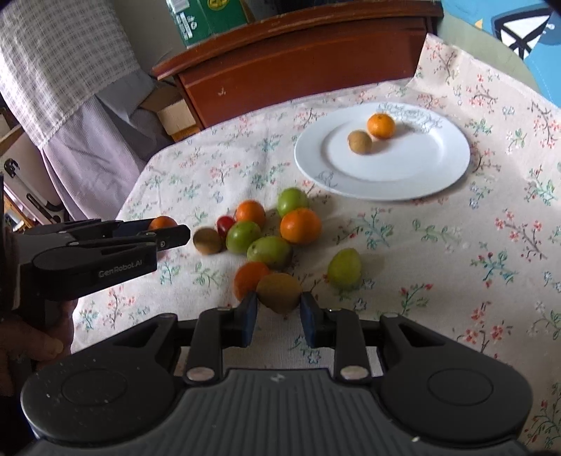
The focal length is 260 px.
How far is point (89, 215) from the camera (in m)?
0.577
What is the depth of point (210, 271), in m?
0.236
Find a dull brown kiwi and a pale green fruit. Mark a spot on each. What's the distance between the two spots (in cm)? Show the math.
Dull brown kiwi: pixel (278, 292), depth ≈ 14.2 cm
Pale green fruit: pixel (345, 268), depth ≈ 17.3 cm
Difference in the image plane ≈ 4.7 cm
Depth difference = 17.3 − 14.2 = 3.1 cm
Total distance = √(difference in the image plane² + depth difference²) = √(4.7² + 3.1²) = 5.6 cm
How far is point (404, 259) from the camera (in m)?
0.181
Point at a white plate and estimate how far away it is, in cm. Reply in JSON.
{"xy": [421, 168], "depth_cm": 23.1}
